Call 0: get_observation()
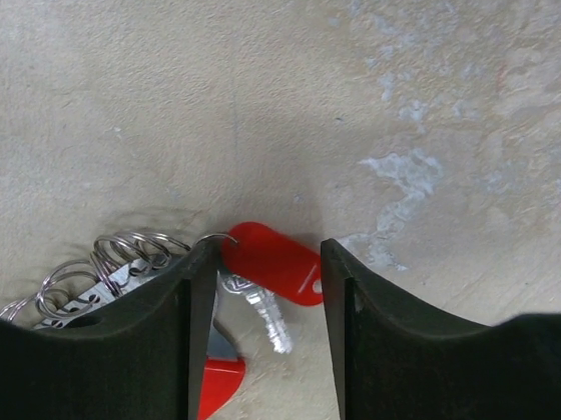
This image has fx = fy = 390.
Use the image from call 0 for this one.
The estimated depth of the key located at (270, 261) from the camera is 6.0 inches.
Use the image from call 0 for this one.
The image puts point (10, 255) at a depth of 5.6 inches.
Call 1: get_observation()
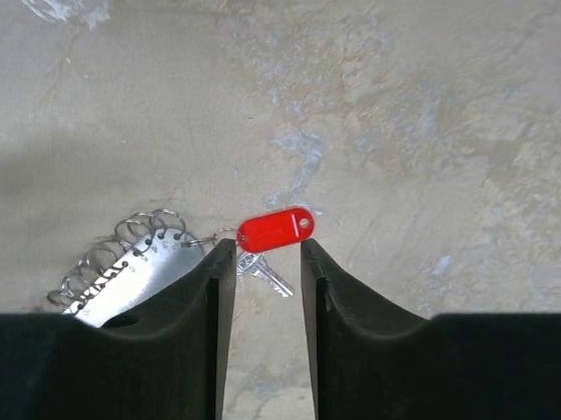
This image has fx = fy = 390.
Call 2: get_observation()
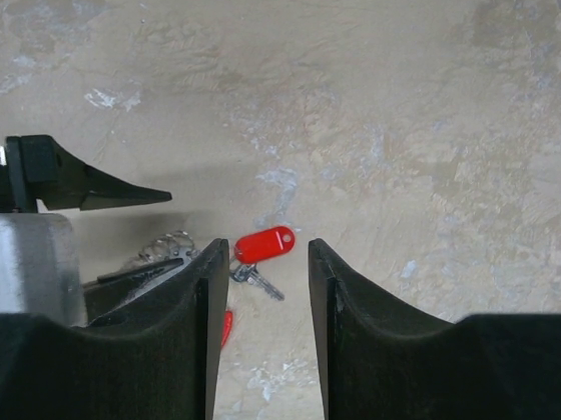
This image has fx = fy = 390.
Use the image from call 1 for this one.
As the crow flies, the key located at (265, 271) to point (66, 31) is 7.1 inches.
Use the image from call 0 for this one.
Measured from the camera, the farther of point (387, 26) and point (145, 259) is point (145, 259).
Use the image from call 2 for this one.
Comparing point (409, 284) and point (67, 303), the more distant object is point (409, 284).
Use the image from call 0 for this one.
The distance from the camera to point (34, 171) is 5.1 inches.
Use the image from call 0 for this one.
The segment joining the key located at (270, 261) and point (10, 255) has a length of 3.8 inches.
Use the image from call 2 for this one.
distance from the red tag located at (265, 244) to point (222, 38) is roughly 6.7 inches
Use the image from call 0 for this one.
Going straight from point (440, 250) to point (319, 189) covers 2.4 inches.
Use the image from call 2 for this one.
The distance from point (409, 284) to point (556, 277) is 4.7 inches.
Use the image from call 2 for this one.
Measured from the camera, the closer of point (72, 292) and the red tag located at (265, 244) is point (72, 292).
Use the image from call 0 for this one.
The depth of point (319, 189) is 5.8 inches.
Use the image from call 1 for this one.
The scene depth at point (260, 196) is 9.6 inches.
